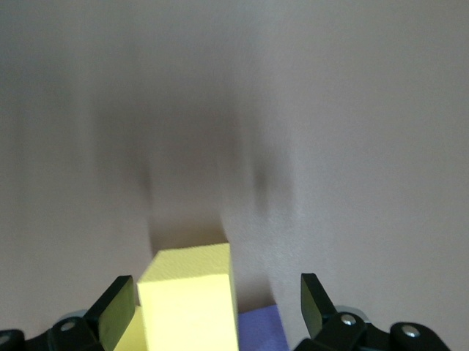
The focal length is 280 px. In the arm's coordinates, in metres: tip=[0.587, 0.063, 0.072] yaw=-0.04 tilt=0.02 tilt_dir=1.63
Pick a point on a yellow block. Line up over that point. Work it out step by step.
Yellow block: at (189, 300)
Spot straight below the gripper: (221, 252)
Gap right in the image ≈ -0.019 m
Gap up in the image ≈ -0.022 m
Image right, in the arm's axes = (cos(yaw), sin(yaw)) = (cos(-0.04), sin(-0.04)) = (0.999, -0.040)
Image up, in the arm's axes = (-sin(yaw), cos(yaw)) = (0.040, 0.999)
Move = gap right × image right + gap up × image up = -0.019 × (0.999, -0.040) + (-0.022) × (0.040, 0.999) = (-0.020, -0.021) m
Goal = tip + move = (0.587, 0.063) + (-0.020, -0.021) = (0.567, 0.042) m
Distance to move = √((-0.020)² + (-0.021)²) = 0.029 m
Lined up to begin with (within 0.02 m)? 0.029 ≥ 0.02, so no
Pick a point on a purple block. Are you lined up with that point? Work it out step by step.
Purple block: at (260, 329)
Spot straight below the gripper: (221, 252)
Gap right in the image ≈ 0.028 m
Gap up in the image ≈ -0.059 m
Image right, in the arm's axes = (cos(yaw), sin(yaw)) = (cos(-0.04), sin(-0.04)) = (0.999, -0.040)
Image up, in the arm's axes = (-sin(yaw), cos(yaw)) = (0.040, 0.999)
Move = gap right × image right + gap up × image up = 0.028 × (0.999, -0.040) + (-0.059) × (0.040, 0.999) = (0.026, -0.060) m
Goal = tip + move = (0.587, 0.063) + (0.026, -0.060) = (0.613, 0.003) m
Distance to move = √(0.026² + (-0.060)²) = 0.065 m
Lined up (within 0.02 m)? 0.065 ≥ 0.02, so no
